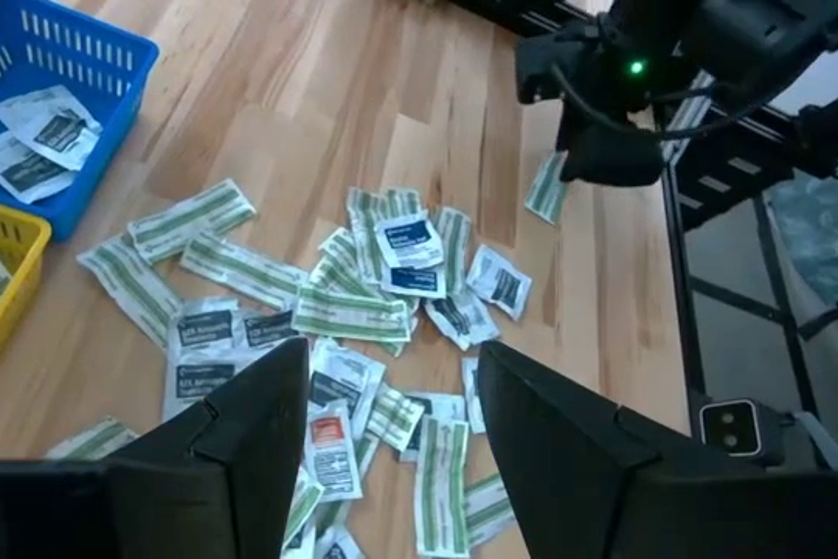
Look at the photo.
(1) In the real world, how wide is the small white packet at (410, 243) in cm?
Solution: 5.1
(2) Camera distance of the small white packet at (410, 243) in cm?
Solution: 40.3
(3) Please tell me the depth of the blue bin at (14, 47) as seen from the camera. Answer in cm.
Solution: 35.0
